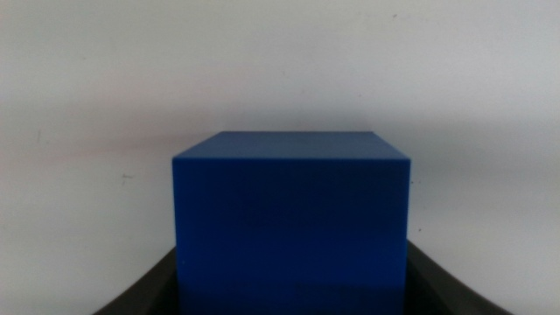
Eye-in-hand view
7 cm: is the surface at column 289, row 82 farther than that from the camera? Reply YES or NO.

YES

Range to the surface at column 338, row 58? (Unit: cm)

12.9

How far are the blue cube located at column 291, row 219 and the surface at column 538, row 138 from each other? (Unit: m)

0.093

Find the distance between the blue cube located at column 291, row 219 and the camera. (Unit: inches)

3.5

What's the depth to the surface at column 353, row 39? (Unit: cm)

12.7

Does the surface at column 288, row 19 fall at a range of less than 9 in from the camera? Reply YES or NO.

YES

